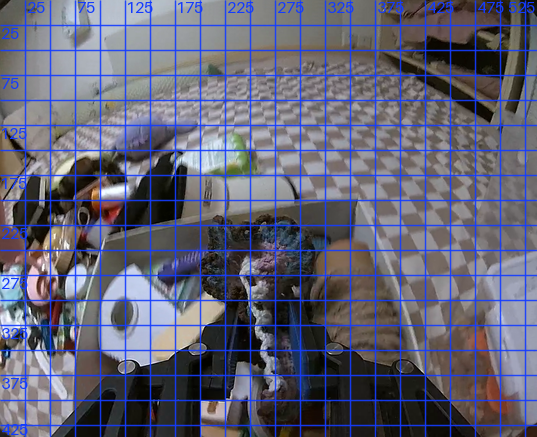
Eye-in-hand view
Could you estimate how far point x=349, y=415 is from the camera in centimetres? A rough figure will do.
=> 4 centimeters
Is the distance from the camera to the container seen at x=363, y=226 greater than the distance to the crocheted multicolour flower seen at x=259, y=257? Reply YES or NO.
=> YES
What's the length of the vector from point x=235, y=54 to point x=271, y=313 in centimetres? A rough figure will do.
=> 122 centimeters
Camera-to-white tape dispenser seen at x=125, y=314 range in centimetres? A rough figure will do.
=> 16 centimeters
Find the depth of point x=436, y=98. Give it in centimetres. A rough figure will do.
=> 61 centimeters
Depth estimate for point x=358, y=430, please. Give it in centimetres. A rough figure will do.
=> 4 centimeters
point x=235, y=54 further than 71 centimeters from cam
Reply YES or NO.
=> YES
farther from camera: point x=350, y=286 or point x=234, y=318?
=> point x=350, y=286
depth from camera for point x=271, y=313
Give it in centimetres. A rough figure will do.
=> 10 centimeters
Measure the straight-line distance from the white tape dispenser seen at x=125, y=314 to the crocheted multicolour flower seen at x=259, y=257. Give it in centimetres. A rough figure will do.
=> 14 centimeters
